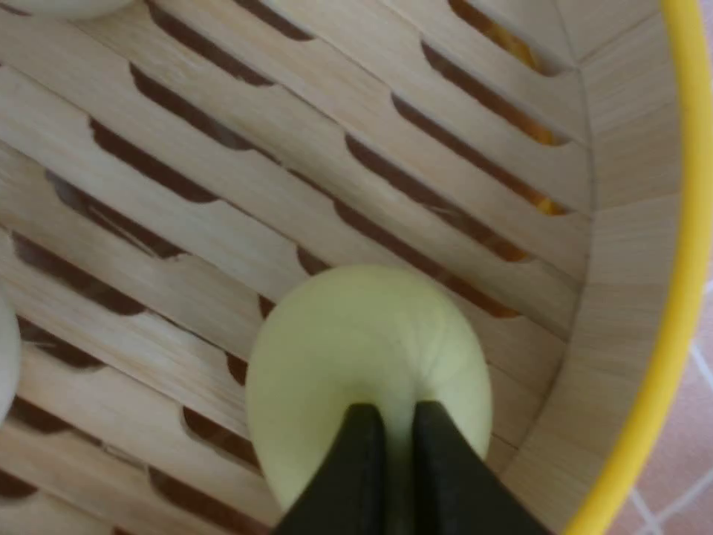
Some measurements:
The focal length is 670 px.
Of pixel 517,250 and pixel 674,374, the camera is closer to pixel 674,374.
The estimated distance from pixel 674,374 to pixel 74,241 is 0.123 m.
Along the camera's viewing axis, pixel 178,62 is 0.152 m out.
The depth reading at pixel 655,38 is 0.137 m.
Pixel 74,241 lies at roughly 0.145 m from the camera.
